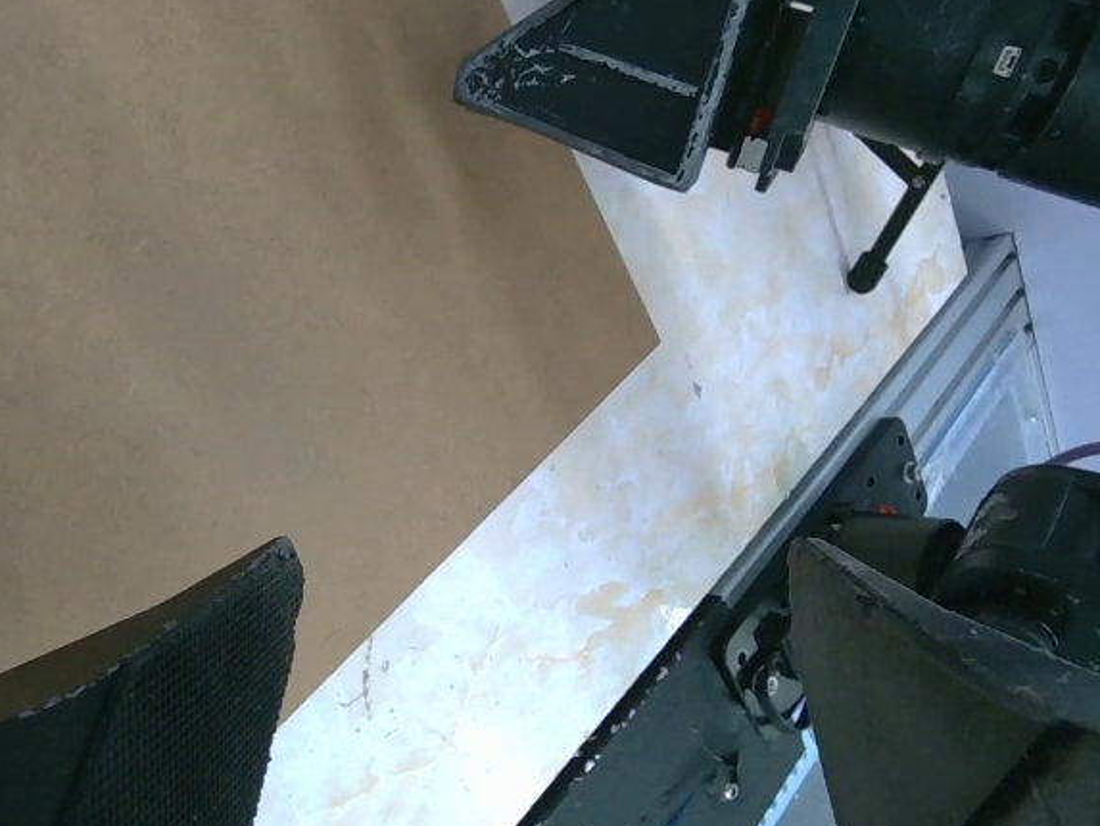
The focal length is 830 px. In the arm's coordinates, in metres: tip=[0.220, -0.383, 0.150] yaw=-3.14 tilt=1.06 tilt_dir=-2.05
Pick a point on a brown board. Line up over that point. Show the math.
Brown board: at (173, 300)
Spot straight below the gripper: (260, 520)
Offset right in the picture ≈ -0.027 m
Offset up in the picture ≈ 0.063 m
Picture right, in the arm's axes = (cos(yaw), sin(yaw)) = (cos(-3.14), sin(-3.14)) = (-1.000, -0.002)
Picture up, in the arm's axes = (-sin(yaw), cos(yaw)) = (0.002, -1.000)
Move = offset right × picture right + offset up × picture up = -0.027 × (-1.000, -0.002) + 0.063 × (0.002, -1.000) = (0.027, -0.063) m
Target = tip + move = (0.220, -0.383) + (0.027, -0.063) = (0.247, -0.446) m
Length of the move = √(0.027² + (-0.063)²) = 0.069 m
Lined up already (within 0.02 m)? 0.069 ≥ 0.02, so no
